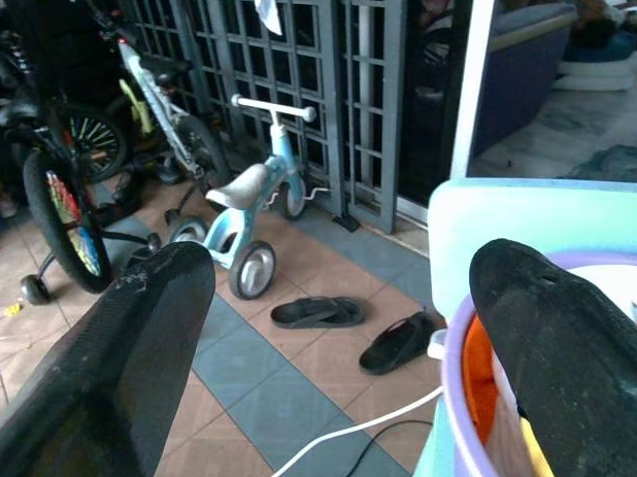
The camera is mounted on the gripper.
<question>Can you tell how far point (91,273) is from the camera?
A: 271 cm
B: 56 cm
C: 124 cm</question>
<answer>C</answer>
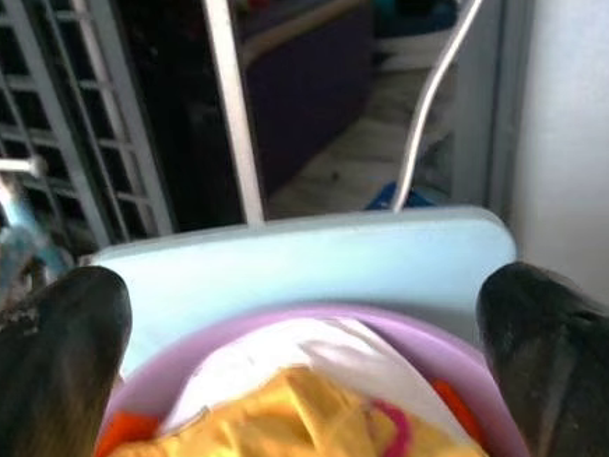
<question>Can you tell how far point (299,411) is from the camera?
A: 33 cm
B: 51 cm</question>
<answer>A</answer>
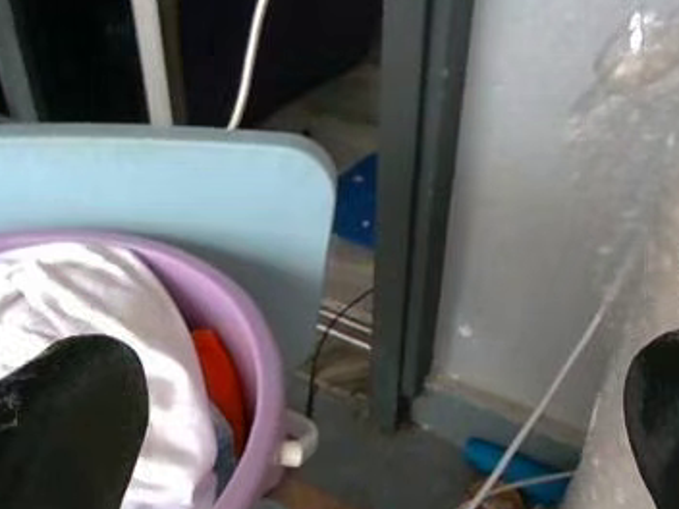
<question>Can you tell how far point (523,43) is from the camera?
A: 177 cm
B: 43 cm
C: 22 cm
D: 88 cm</question>
<answer>D</answer>
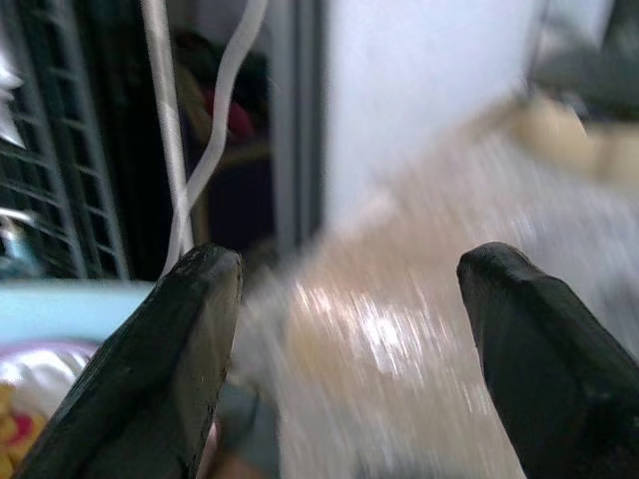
<question>Can you tell how far point (339,48) is from the camera?
A: 74 cm
B: 41 cm</question>
<answer>A</answer>
